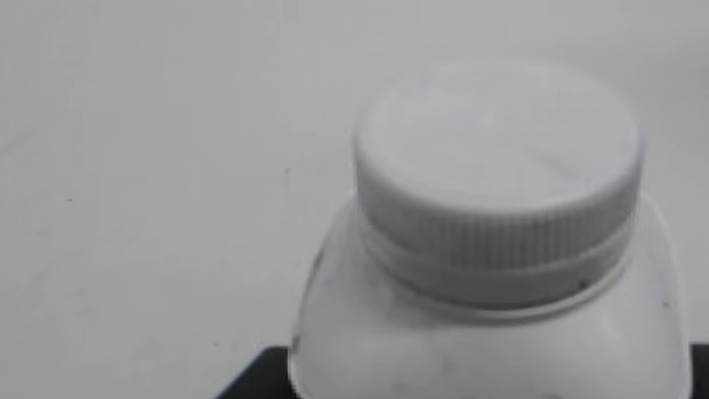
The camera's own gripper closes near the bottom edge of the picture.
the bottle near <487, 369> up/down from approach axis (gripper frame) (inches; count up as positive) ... 0.6
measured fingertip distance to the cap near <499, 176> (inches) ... 1.6
